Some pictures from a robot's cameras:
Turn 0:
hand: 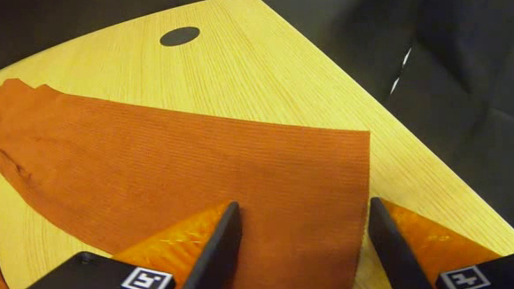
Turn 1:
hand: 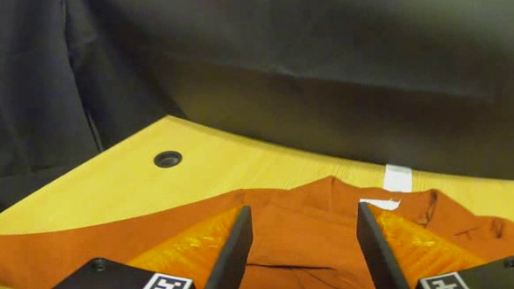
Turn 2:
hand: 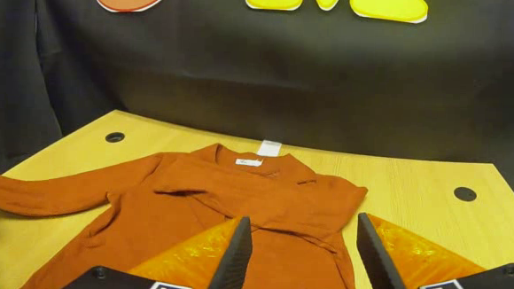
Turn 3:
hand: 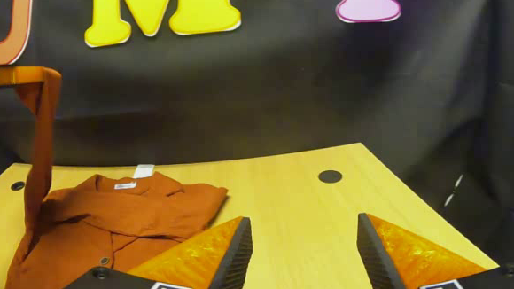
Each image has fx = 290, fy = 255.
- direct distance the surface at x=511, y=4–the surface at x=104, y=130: 43.4 inches
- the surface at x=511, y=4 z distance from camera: 16.2 inches
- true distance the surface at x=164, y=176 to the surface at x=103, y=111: 8.8 inches
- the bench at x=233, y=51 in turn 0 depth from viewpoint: 11.6 inches
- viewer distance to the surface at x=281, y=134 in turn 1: 20.1 inches
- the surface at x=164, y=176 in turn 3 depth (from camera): 25.6 inches
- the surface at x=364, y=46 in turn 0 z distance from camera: 21.9 inches
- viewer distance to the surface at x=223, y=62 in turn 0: 11.1 inches
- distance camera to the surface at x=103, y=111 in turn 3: 23.8 inches
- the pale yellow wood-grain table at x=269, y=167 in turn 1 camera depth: 19.7 inches
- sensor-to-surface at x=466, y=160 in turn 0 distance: 21.9 inches
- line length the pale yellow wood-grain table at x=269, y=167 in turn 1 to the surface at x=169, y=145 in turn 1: 8.1 inches
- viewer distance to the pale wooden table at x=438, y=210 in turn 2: 17.0 inches
